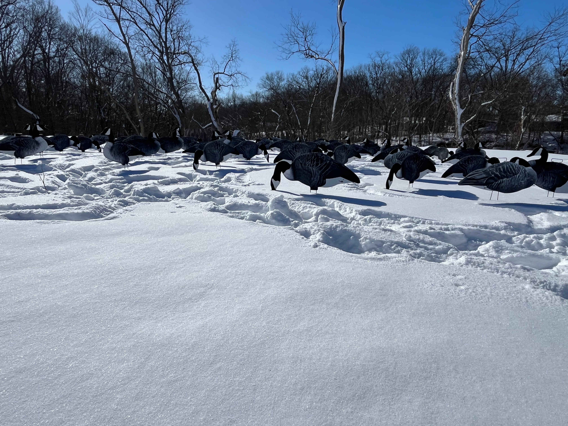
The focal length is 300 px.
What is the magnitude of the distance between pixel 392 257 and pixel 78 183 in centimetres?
519

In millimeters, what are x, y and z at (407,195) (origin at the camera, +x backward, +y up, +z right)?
(-5152, 305, 2108)

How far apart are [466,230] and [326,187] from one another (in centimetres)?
287

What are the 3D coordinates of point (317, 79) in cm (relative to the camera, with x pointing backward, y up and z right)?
(-2556, 1134, 281)

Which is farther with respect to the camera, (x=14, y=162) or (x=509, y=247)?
(x=14, y=162)

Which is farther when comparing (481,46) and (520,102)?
(520,102)

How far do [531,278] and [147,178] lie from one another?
641 cm

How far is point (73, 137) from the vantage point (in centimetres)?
1258

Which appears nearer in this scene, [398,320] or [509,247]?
[398,320]

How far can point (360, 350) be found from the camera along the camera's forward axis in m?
1.38

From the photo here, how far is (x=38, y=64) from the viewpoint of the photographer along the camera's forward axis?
27.3 metres

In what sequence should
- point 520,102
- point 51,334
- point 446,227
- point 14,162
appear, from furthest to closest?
point 520,102
point 14,162
point 446,227
point 51,334

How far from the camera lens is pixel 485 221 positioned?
137 inches

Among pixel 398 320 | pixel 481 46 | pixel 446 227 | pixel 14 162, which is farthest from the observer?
pixel 481 46

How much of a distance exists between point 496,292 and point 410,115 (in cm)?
2667

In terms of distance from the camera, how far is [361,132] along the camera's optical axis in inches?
1282

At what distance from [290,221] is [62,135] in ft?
42.0

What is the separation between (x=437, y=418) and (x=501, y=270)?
1.60 metres

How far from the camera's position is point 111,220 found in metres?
3.25

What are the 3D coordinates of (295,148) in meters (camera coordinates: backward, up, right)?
(-7.44, 1.59, 0.28)

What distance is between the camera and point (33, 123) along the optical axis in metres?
23.8

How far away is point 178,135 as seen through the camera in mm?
12578

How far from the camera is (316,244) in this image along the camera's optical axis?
2.72 m
